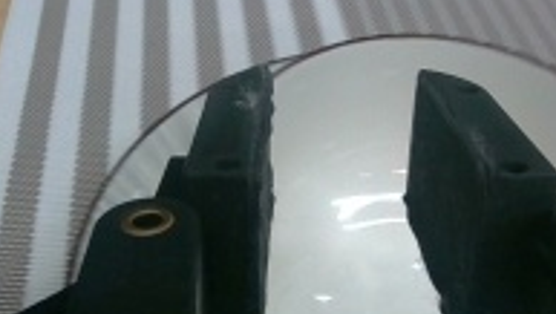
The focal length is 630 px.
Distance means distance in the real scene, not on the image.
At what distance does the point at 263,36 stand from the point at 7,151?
0.12 metres

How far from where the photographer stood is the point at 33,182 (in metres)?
0.22

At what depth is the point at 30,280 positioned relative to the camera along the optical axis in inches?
7.83

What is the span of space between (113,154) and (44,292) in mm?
56

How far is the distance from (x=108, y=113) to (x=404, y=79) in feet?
0.41

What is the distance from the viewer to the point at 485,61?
0.17 meters

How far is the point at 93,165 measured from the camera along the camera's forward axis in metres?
0.23

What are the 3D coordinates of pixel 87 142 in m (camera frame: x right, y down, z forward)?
(-0.071, -0.006, 0.235)

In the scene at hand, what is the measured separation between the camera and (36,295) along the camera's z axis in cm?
19.6

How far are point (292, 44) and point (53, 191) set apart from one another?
0.12 m

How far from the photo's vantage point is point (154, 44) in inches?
10.62

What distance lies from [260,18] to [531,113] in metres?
0.15

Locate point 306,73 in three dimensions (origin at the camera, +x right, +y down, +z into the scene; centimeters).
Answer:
(0.7, -2.2, 16.1)

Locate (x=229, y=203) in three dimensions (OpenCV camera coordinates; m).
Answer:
(-0.006, 0.005, 0.078)

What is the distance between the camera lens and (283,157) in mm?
164

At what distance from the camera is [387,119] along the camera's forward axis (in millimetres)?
173

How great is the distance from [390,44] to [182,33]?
0.13 metres

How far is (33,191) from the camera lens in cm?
21.9
